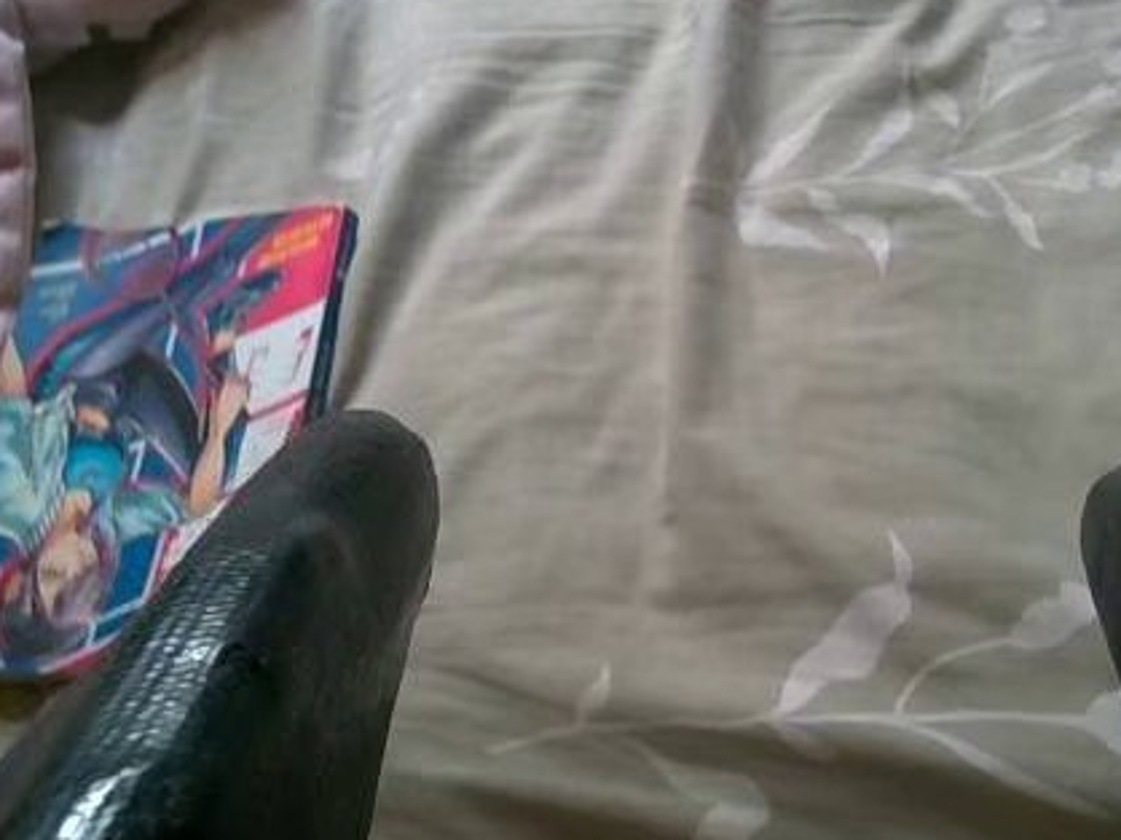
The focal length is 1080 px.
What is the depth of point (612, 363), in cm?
41.9
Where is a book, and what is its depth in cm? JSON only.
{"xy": [170, 352], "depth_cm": 45.8}
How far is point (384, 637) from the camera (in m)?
0.086
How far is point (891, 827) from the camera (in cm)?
33.7
